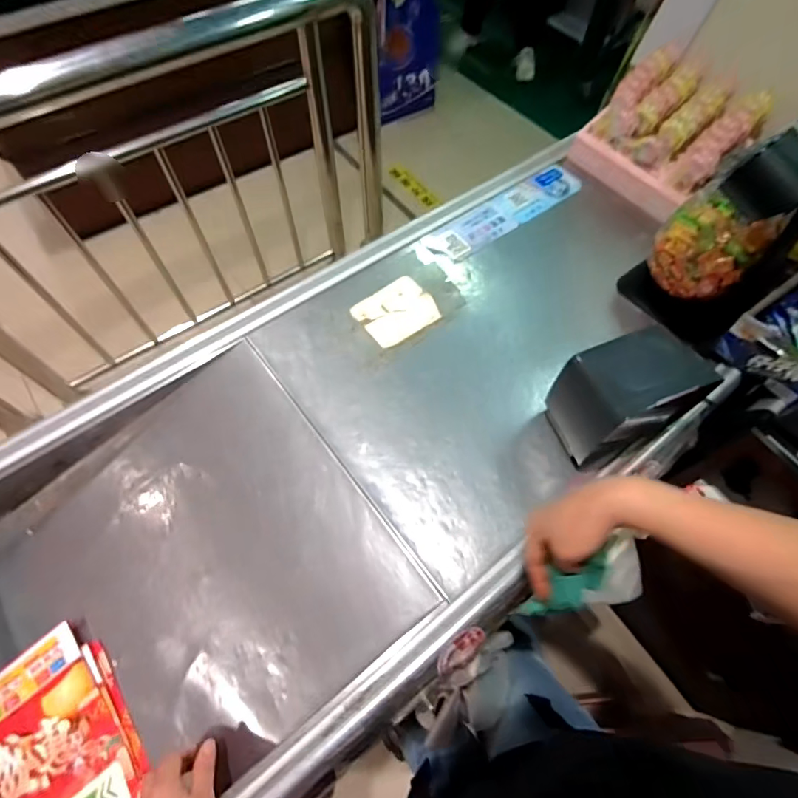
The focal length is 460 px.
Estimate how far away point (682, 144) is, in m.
0.74
